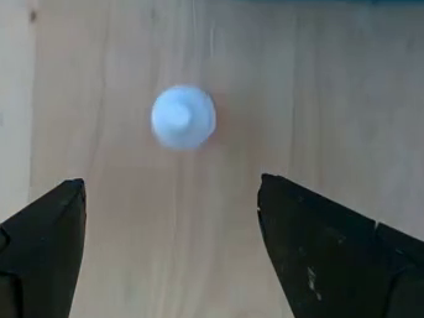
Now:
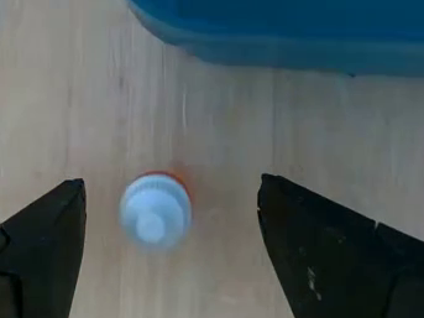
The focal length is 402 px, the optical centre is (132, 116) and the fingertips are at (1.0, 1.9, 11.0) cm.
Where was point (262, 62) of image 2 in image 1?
out of view
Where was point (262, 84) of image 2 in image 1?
[286, 15]
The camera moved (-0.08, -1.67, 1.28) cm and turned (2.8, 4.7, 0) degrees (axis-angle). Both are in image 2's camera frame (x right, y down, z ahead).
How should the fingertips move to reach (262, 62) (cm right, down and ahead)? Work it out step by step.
Same point in image 1: out of view, so can't triangulate
Estimated depth: about 11.5 cm
Right of the camera = (x - centre x) * depth / focal length = (262 - 132) * 11.5 / 402 = 3.7 cm
Down from the camera = (y - centre y) * depth / focal length = (62 - 116) * 11.5 / 402 = -1.5 cm
Offset = (right, down, depth) - fingertips = (3.7, -1.5, 11.5) - (1.0, 1.9, 11.0) = (2.7, -3.4, 0.5) cm
Between the fingers? no
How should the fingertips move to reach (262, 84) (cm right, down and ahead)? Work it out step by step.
Same point in image 1: (286, 15)
Lens distortion: small
Corrected for the turn = (286, 15) rotated by (-2.8, -4.7, 0) degrees = (248, 38)
Shift in y = 38 - 84 = -46 px
Pixels from centre = 38 - 116 = -78 px
Depth = (focal length * move down - pixels from centre * move ahead) / shift = (402 * (-1.67) - (-78) * 1.28) / (-46) = (-671.34 - (-99.84)) / (-46) = -571.5 / (-46) = 12.4 cm
Right of the camera = (x - centre x) * depth / focal length = (262 - 132) * 12.4 / 402 = 4.0 cm
Down from the camera = (y - centre y) * depth / focal length = (84 - 116) * 12.4 / 402 = -1.0 cm
Offset = (right, down, depth) - fingertips = (4.0, -1.0, 12.4) - (1.0, 1.9, 11.0) = (3.0, -2.9, 1.4) cm
Between the fingers? no
